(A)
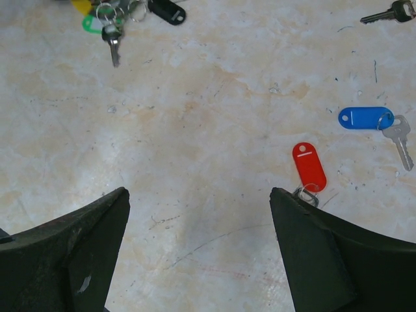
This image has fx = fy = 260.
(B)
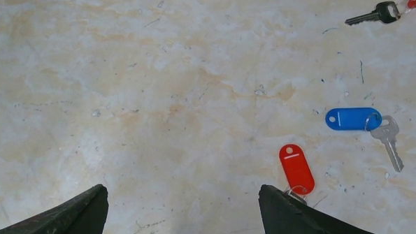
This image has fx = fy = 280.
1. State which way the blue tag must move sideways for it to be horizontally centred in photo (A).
left
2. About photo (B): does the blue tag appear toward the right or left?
right
